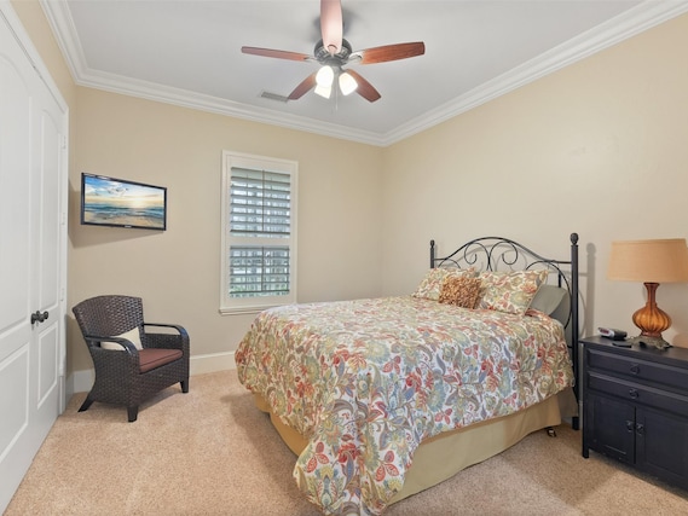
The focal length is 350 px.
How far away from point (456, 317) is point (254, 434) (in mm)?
1703

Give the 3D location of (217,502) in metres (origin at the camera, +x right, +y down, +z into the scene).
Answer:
(-0.67, 1.29, 1.82)

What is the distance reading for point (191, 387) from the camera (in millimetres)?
3377

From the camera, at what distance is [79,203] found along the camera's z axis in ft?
10.3

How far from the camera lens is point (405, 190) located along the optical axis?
4686 mm

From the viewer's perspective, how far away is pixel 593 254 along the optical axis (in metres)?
2.81

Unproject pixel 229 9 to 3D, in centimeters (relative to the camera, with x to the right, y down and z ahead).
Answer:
(-80, -173, 239)

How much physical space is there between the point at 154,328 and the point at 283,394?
6.74ft

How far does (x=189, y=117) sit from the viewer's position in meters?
3.71

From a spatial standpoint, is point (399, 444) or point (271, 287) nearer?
point (399, 444)

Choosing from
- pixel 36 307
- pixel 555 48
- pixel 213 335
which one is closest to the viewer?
pixel 36 307

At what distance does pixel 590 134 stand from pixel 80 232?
4.47 m

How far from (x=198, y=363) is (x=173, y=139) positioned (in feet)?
7.95

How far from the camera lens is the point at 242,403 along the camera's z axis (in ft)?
10.1

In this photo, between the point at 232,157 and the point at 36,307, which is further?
the point at 232,157

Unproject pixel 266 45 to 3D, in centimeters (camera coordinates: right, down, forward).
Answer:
(-64, -173, 282)

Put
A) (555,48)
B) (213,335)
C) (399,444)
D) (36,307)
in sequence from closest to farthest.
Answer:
(399,444) → (36,307) → (555,48) → (213,335)

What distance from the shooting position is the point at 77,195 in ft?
10.3

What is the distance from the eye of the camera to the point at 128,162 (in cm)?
340

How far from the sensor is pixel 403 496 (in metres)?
1.87

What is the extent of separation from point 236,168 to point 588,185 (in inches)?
134

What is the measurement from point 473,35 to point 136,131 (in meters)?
3.20
